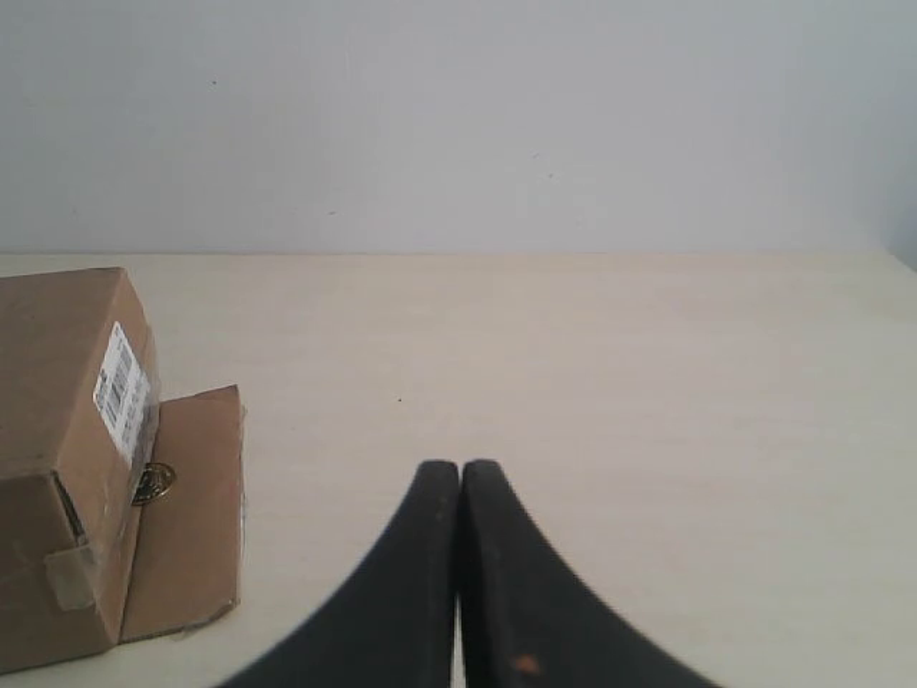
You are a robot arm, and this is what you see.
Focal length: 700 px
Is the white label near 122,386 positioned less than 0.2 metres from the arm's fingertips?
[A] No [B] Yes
[A]
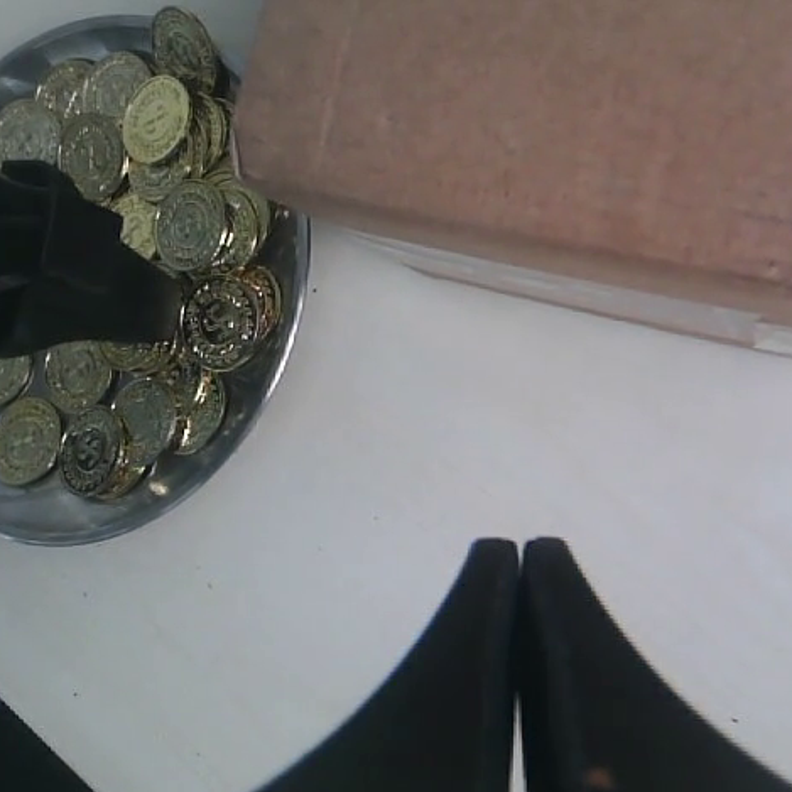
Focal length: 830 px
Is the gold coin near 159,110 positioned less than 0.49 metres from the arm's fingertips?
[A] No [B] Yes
[B]
